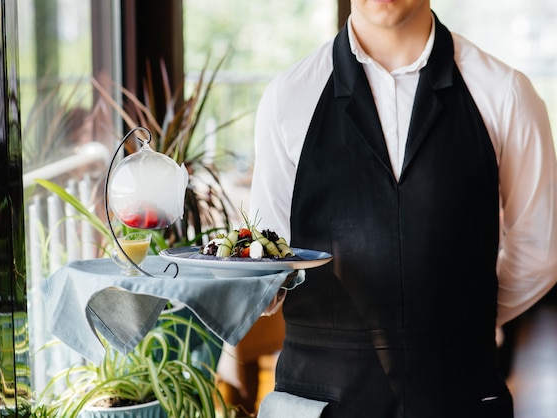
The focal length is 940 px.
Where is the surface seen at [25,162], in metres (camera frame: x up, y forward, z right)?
(0.13, 2.55, -0.69)

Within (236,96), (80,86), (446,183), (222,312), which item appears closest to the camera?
(222,312)

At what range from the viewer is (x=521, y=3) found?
264 inches

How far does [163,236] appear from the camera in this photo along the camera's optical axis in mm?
2928

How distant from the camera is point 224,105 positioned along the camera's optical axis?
7.00m

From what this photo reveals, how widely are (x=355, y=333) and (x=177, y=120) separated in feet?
4.09

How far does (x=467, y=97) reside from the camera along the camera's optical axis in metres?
1.78

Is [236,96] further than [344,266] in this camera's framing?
Yes

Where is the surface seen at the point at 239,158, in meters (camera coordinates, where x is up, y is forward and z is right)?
(0.15, 2.82, -0.12)

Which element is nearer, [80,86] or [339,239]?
[339,239]

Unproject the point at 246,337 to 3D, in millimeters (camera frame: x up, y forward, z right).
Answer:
(-396, 2894, -99)

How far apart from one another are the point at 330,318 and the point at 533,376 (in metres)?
2.74

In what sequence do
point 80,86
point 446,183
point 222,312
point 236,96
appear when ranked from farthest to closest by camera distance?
point 236,96 > point 80,86 > point 446,183 > point 222,312

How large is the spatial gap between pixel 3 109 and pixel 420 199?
2.62 feet

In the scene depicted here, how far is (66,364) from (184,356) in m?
0.48

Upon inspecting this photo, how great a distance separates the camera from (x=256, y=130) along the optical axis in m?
1.89

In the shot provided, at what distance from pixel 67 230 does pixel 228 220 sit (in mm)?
513

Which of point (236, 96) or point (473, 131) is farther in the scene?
point (236, 96)

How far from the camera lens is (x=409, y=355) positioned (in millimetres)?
1767

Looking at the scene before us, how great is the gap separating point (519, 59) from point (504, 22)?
0.29 meters

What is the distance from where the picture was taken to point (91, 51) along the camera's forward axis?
3.37m

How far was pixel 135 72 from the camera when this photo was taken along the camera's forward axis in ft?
11.7

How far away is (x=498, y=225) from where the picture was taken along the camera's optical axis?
1.81 m
